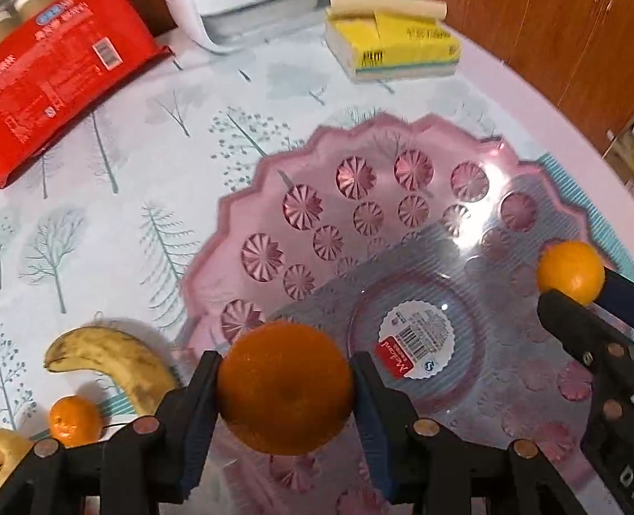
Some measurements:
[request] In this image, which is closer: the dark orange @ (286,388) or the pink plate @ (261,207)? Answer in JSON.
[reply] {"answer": "dark orange"}
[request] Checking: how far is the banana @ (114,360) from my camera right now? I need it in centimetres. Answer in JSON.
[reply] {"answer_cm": 19.0}
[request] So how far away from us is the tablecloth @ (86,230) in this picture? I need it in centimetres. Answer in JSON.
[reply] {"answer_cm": 27.2}
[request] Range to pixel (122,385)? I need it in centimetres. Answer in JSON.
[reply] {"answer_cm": 18.7}
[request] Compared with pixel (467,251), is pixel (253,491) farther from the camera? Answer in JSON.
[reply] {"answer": false}
